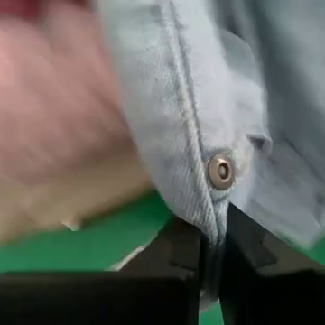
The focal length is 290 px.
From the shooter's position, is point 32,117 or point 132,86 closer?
point 132,86

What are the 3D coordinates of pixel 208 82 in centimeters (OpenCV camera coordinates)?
(1.3, -2.2, 8.1)

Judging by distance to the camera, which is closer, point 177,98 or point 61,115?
point 177,98

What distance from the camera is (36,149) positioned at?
23.2 centimetres

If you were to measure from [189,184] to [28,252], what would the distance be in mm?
280

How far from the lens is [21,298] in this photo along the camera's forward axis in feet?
0.118

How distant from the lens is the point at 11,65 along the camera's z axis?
0.209m

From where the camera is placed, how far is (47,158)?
24.2 cm

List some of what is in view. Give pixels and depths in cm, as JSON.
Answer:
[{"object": "metal rivet button", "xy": [221, 170], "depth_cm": 8.4}]

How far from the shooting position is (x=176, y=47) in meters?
0.075

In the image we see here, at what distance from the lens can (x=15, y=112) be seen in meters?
0.210

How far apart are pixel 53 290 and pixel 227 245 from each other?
0.054 metres

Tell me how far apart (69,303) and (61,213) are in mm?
259

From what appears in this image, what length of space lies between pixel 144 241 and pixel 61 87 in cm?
18.8

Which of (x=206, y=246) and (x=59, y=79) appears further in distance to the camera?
(x=59, y=79)

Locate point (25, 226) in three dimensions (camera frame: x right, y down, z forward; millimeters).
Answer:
(-129, 60, 282)

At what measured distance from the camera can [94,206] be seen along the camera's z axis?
28.5 centimetres

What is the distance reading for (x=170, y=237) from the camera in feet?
0.240
